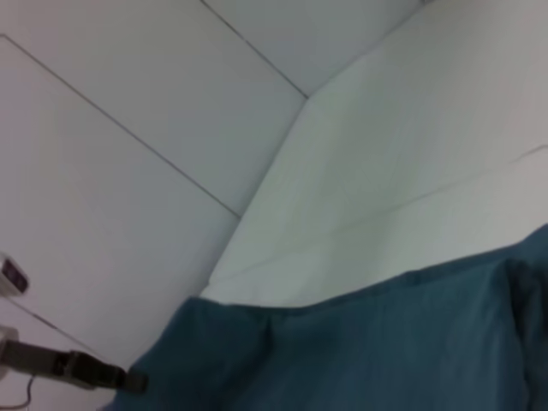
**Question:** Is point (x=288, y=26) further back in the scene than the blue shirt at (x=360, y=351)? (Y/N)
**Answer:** Y

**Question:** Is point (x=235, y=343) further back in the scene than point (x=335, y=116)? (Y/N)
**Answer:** N

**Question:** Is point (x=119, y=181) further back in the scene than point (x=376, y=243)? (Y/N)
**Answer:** Y

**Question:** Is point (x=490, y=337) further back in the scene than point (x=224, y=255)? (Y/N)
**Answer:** N

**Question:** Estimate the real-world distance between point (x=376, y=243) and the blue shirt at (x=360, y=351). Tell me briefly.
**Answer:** I get 14.8 centimetres.

